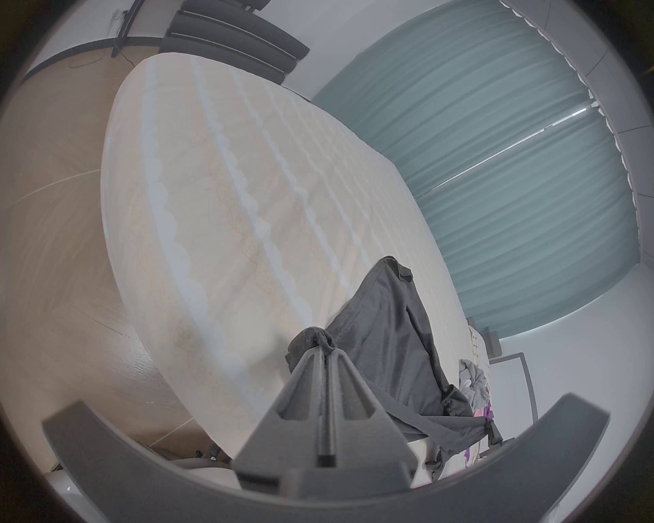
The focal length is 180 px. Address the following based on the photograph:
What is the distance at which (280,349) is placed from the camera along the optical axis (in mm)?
131

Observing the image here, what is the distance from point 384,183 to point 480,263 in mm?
1370

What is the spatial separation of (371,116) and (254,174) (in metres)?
1.872

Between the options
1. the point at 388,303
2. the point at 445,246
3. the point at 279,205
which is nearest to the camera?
the point at 279,205

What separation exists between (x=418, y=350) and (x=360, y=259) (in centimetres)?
21.7

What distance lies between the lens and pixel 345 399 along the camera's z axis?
57 mm

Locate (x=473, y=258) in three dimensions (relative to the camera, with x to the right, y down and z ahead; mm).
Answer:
(1320, -24, 1298)

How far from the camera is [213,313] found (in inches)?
4.19

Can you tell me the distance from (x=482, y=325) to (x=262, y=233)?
2186 mm

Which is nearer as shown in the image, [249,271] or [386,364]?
[249,271]

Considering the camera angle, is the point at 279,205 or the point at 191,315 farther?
the point at 279,205

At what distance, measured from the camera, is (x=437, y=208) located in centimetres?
136.1

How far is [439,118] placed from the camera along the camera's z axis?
107.8 cm

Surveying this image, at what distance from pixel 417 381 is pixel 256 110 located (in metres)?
0.534

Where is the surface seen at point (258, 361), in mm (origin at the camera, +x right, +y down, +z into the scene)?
(-50, 74, 115)

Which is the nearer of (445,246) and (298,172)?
(298,172)

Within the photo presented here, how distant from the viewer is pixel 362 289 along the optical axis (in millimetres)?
232

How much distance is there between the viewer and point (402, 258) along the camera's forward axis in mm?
407

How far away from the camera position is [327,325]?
6.83 inches

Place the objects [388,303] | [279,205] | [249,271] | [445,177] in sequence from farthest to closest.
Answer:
[445,177] > [388,303] > [279,205] > [249,271]

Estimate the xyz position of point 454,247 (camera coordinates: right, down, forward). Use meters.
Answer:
(1.154, -0.126, 1.373)

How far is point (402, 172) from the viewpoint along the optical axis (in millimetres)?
1433

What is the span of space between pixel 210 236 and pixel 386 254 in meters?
0.305
